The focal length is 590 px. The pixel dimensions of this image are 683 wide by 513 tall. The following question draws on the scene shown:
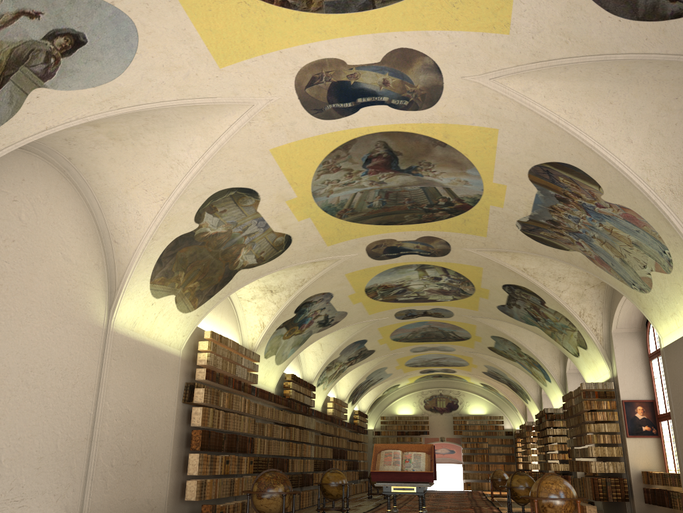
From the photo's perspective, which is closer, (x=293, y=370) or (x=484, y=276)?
(x=484, y=276)

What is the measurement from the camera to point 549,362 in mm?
24522

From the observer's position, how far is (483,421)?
40.5 m

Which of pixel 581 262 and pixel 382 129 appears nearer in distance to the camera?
pixel 382 129

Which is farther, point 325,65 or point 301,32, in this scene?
point 325,65

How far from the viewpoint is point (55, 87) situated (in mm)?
7957

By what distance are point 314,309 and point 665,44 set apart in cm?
1464

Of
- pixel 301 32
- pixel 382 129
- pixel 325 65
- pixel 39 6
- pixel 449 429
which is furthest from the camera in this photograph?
pixel 449 429

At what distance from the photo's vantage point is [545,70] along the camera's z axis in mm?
8685

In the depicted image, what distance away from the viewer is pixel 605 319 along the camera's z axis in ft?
56.2

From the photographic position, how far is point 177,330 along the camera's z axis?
46.8ft

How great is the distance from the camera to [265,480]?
41.3 ft

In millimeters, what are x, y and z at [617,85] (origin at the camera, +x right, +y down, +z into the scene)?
(4096, -2707, 8783)

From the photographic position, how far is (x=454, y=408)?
41886 mm

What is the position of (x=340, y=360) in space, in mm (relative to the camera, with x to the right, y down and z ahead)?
(-47, 4299, 27668)

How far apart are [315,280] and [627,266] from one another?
8915mm

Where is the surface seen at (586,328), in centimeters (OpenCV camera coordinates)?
(714, 174, 1723)

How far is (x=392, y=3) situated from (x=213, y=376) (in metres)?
10.4

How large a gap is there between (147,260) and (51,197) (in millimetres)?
2305

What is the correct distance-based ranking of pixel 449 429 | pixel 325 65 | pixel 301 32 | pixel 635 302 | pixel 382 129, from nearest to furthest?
pixel 301 32 < pixel 325 65 < pixel 382 129 < pixel 635 302 < pixel 449 429

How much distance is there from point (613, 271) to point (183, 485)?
1136 centimetres

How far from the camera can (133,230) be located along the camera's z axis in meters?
11.6

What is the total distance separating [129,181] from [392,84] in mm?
5164
